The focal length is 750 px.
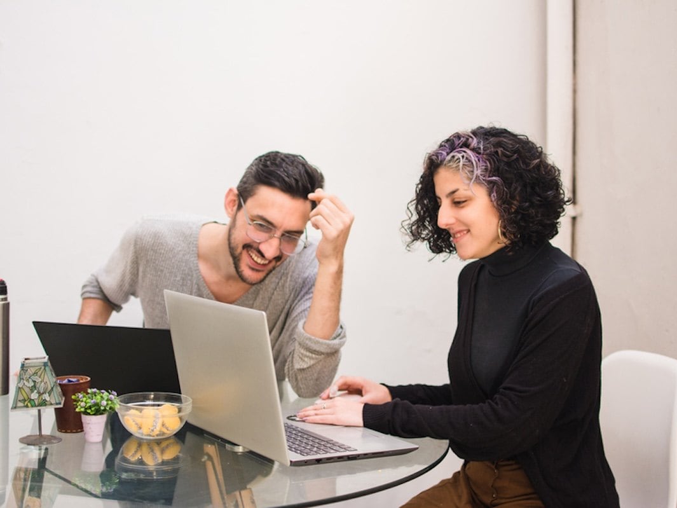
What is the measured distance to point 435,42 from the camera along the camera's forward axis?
3278 millimetres

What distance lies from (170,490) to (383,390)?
0.73 metres

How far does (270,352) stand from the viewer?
53.4 inches

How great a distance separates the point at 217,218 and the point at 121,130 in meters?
0.51

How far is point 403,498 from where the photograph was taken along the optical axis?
323 cm

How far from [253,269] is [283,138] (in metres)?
1.02

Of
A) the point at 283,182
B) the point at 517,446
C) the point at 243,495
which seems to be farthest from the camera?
the point at 283,182

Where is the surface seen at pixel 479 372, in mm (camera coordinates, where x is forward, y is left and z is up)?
(1792, -336, -283)

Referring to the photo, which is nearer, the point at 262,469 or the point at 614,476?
the point at 262,469

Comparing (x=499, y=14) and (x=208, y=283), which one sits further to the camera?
(x=499, y=14)

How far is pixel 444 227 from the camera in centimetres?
185

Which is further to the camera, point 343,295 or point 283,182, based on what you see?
point 343,295

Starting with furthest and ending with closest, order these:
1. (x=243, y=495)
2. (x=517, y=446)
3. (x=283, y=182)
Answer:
(x=283, y=182)
(x=517, y=446)
(x=243, y=495)

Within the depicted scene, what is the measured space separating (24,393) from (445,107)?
2264 millimetres

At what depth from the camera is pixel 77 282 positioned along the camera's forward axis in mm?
2915

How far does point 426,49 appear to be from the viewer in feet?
10.7

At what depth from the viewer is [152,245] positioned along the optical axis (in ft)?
8.01

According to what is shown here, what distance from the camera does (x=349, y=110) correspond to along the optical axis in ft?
10.5

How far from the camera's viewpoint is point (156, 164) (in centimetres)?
299

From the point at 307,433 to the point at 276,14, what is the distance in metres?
2.05

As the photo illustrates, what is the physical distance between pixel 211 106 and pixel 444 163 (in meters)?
1.47

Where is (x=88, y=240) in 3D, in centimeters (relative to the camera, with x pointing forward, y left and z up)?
(292, 97, 5)

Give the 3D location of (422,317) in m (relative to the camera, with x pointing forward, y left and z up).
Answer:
(3.33, -0.37, -0.28)
